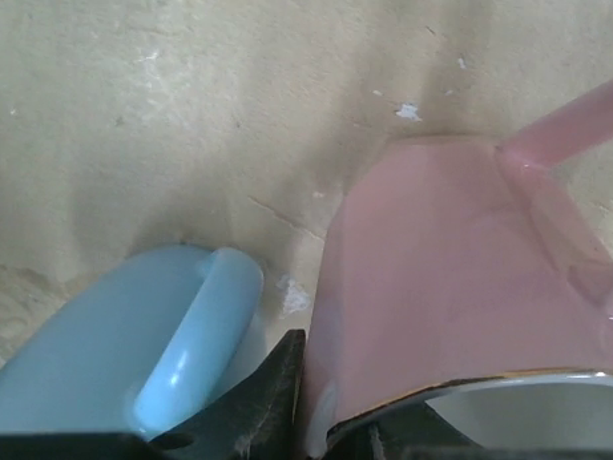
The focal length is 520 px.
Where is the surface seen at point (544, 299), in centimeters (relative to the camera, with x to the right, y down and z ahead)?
(4.0, 1.2, 8.3)

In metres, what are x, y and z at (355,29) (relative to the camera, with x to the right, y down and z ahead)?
(0.016, -0.062, 0.162)

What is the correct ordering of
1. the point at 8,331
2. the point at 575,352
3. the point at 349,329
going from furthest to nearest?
the point at 8,331 > the point at 349,329 > the point at 575,352

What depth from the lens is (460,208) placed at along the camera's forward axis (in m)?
0.110

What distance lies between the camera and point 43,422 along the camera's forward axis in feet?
0.441

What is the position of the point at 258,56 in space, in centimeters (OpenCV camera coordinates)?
(-1.5, -5.5, 16.9)

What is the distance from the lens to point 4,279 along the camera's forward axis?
8.82 inches

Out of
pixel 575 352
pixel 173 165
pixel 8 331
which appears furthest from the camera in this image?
pixel 8 331

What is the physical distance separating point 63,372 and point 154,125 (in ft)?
0.279

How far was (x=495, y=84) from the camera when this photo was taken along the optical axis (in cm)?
16.5

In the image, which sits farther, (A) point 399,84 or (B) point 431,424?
(A) point 399,84

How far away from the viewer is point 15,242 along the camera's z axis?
0.702 ft

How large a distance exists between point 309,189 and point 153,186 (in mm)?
57

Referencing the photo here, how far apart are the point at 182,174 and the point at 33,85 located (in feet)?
0.178

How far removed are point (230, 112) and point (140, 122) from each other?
0.032m

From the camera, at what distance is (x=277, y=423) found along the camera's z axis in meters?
0.082

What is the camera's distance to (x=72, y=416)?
137mm

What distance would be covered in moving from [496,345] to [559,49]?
0.121 metres

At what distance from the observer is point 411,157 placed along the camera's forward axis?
0.493ft

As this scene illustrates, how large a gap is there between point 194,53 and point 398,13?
65 mm

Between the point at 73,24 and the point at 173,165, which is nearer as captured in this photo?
the point at 73,24

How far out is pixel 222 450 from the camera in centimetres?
6.8

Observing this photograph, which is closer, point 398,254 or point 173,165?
point 398,254
